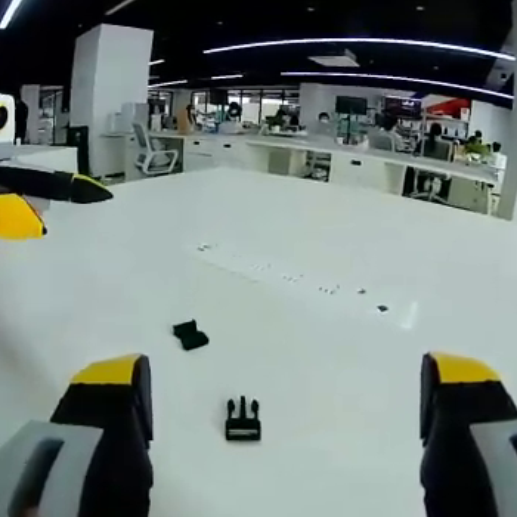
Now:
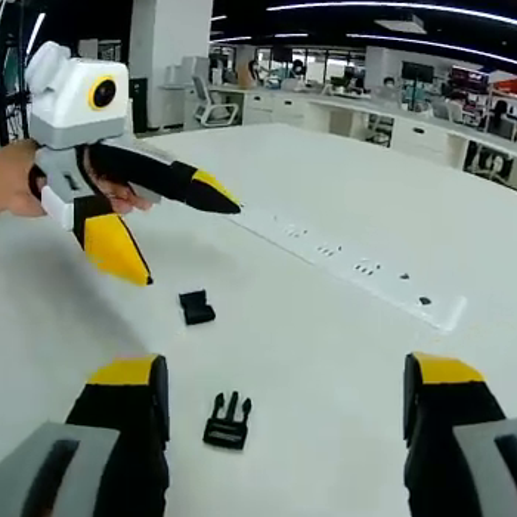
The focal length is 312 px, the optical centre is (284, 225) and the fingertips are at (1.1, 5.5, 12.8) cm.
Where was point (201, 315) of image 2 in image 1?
[196, 341]
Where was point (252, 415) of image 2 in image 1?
[260, 412]
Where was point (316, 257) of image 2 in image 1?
[282, 284]
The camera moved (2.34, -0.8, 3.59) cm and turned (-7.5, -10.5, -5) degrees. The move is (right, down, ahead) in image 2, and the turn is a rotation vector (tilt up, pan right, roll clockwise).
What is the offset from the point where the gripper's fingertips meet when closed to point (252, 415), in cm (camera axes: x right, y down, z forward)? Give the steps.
Same point in image 1: (260, 412)
Lens distortion: significant, but it mostly cancels in the depth
Without the rotation = (260, 412) rotated by (7.5, 10.5, 5) degrees = (304, 360)
Disparity in y = 360 − 415 = -55 px
Pixels from centre = 360 − 225 = 135 px
Depth = (focal length × move down − pixels from centre × move ahead) ÷ disparity = (312 × (-0.8) − 135 × 3.59) ÷ (-55) = (-249.6 − 484.65) ÷ (-55) = -734.25 ÷ (-55) = 13.3 cm
Right of the camera ≈ -1.6 cm
Down from the camera ≈ 9.4 cm
Offset = (right, down, depth) − fingertips = (-1.6, 9.4, 13.3) − (1.1, 5.5, 12.8) = (-2.7, 3.9, 0.5) cm
Between the fingers? no
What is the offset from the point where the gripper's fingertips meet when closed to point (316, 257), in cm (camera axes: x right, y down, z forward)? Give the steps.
Same point in image 1: (282, 284)
Lens distortion: small
Without the rotation = (282, 284) rotated by (7.5, 10.5, 5) degrees = (336, 245)
Disparity in x = 336 − 316 = 20 px
Pixels from centre = 336 − 284 = 52 px
Depth = (focal length × move right − pixels from centre × move ahead) ÷ disparity = (312 × 2.34 − 52 × 3.59) ÷ 20 = (730.08 − 186.68) ÷ 20 = 543.4 ÷ 20 = 27.2 cm
Right of the camera = (x − centre x) × depth ÷ focal length = (316 − 284) × 27.2 ÷ 312 = 2.8 cm
Down from the camera = (y − centre y) × depth ÷ focal length = (257 − 225) × 27.2 ÷ 312 = 2.8 cm
Offset = (right, down, depth) − fingertips = (2.8, 2.8, 27.2) − (1.1, 5.5, 12.8) = (1.7, -2.7, 14.4) cm
Between the fingers? no
